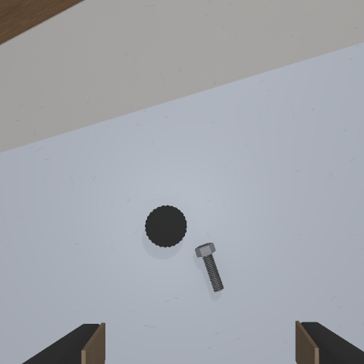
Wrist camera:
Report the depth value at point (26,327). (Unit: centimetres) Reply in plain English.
I'd estimate 26.5 cm.
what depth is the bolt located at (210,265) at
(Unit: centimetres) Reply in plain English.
Around 25.7 cm.
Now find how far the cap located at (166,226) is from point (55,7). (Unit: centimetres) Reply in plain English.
Around 104.2 cm.
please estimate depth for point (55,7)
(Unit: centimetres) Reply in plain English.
About 107.8 cm.
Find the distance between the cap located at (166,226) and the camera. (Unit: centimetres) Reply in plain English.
I'd estimate 25.7 cm.
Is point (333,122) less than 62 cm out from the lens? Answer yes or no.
yes
